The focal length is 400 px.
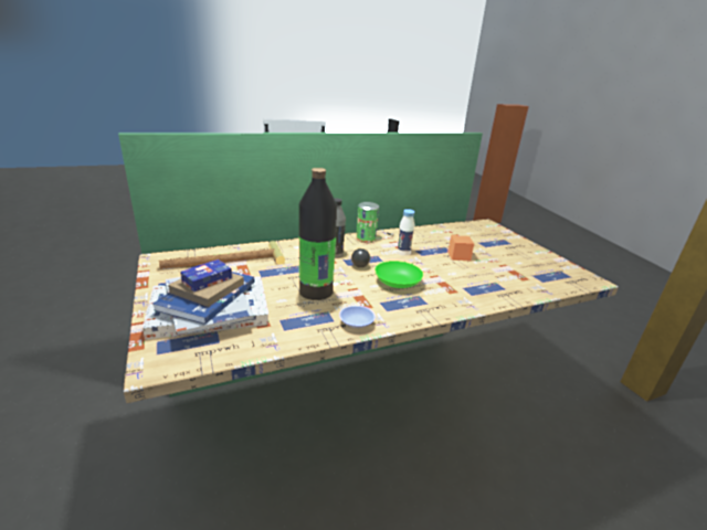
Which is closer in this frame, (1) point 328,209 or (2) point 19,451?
(1) point 328,209

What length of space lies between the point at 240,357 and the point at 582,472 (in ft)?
4.25

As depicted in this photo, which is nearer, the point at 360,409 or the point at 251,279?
the point at 251,279

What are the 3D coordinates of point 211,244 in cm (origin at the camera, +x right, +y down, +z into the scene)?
(-48.4, -7.0, 136.6)

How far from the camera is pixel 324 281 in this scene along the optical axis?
966mm

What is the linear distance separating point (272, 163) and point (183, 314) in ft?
2.22

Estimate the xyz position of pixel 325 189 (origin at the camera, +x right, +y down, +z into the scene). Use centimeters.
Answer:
(-6.2, -16.7, 88.7)

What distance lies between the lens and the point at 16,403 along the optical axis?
4.918ft

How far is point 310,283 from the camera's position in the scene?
0.96 meters

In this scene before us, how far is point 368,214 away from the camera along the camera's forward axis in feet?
4.16

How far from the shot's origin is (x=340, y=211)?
3.764 feet

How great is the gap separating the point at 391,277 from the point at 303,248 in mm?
290

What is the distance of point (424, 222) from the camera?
1679 mm

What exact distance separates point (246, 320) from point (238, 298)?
0.206 feet

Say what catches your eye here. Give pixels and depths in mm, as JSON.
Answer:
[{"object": "box", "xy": [206, 275], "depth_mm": 850}, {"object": "bowl", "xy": [399, 274], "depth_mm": 1124}, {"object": "block", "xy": [461, 247], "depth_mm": 1221}]

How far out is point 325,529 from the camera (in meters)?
1.16

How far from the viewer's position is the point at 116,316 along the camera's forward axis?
6.637 ft

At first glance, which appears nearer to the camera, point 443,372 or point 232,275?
point 232,275
